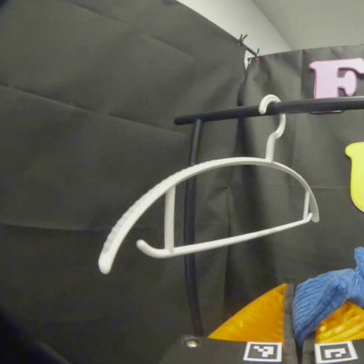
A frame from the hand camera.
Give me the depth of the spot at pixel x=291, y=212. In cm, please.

about 83.3 centimetres

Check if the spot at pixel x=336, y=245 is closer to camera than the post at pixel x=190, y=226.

no

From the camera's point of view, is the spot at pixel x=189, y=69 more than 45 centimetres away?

yes

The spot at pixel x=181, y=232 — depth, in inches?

about 36.7 inches

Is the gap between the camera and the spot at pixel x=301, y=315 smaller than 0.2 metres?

yes

